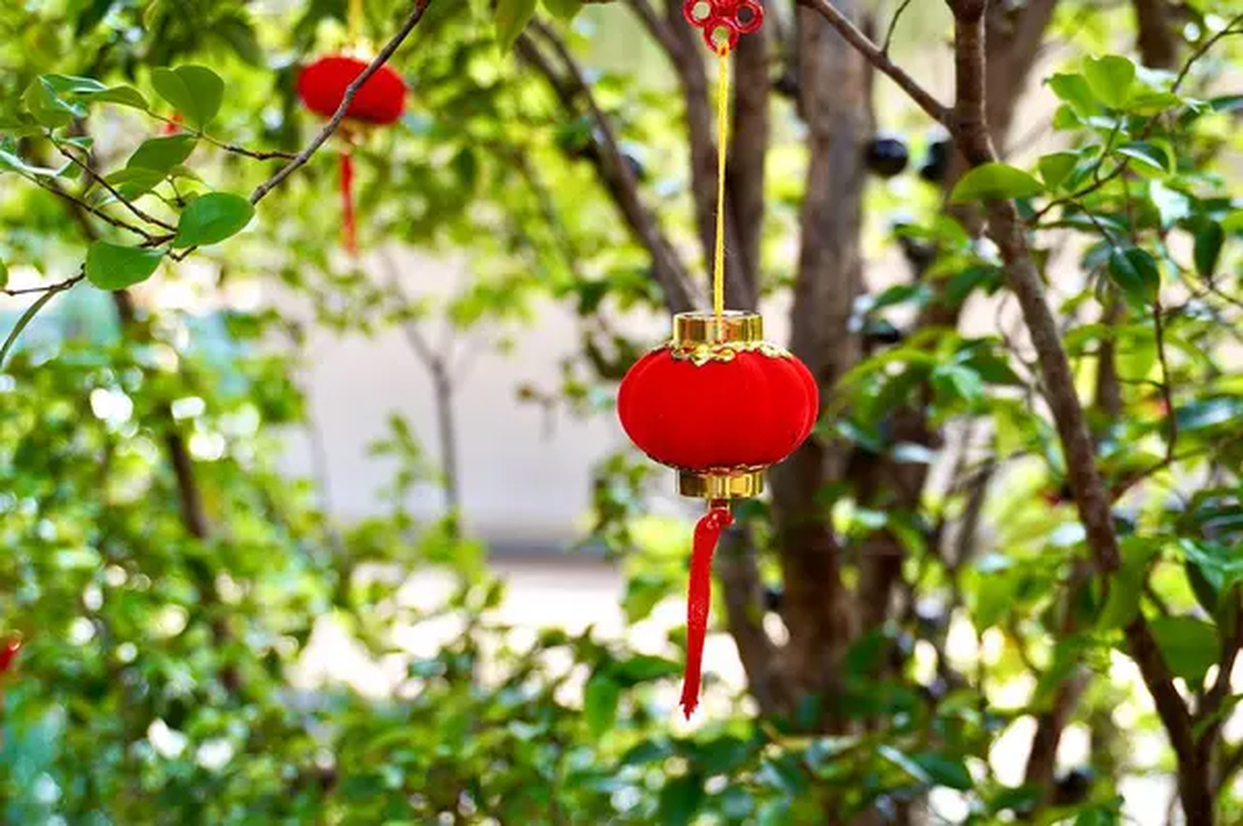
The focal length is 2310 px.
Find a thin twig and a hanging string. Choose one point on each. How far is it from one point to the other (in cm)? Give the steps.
Thin twig: at (1165, 379), depth: about 91.3 cm
Hanging string: at (721, 179), depth: about 76.1 cm
Difference across the image: about 19.3 cm
Depth difference = 91.3 - 76.1 = 15.2 cm
Total distance = sqrt(difference across the image^2 + depth difference^2) = sqrt(19.3^2 + 15.2^2) = 24.6 cm
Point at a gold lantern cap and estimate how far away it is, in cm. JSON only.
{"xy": [717, 328], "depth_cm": 75.8}
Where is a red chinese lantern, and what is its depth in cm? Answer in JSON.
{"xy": [717, 429], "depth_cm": 73.7}
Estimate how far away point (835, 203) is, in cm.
126.2
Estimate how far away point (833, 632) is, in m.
1.28
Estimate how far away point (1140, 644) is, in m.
0.95
